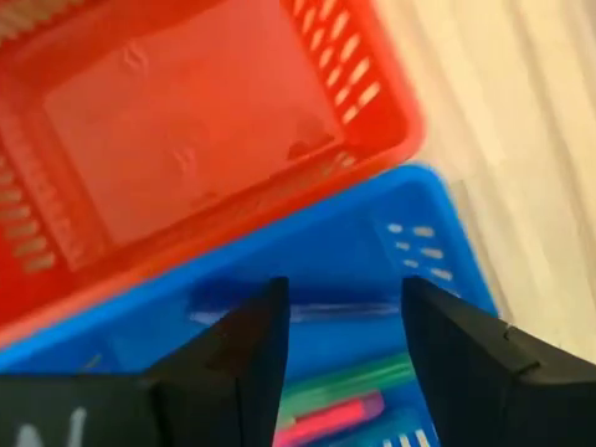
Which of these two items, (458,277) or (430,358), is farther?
(458,277)

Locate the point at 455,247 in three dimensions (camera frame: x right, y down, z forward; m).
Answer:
(0.040, 0.006, 0.101)

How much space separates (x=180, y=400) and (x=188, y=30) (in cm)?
14.9

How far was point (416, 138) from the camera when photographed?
0.10m

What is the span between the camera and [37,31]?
15.4 centimetres

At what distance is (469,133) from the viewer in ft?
0.50

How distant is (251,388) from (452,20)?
0.491 feet

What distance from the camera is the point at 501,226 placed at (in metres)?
0.16

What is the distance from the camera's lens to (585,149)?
15.1 centimetres

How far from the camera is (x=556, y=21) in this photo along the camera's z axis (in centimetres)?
14.7

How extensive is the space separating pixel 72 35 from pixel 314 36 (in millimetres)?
93

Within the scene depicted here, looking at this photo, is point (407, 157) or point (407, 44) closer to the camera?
point (407, 157)

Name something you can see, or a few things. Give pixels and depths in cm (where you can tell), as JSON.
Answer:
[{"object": "red slotted plastic bin", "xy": [173, 124], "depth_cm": 15.8}, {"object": "blue slotted plastic bin", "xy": [409, 248]}]

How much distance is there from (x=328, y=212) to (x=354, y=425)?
0.343 feet

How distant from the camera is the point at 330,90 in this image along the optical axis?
0.15 metres

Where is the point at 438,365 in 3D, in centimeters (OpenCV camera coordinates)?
(2.9, 2.9, 8.2)

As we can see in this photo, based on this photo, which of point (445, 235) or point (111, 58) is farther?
point (111, 58)

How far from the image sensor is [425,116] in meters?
0.15
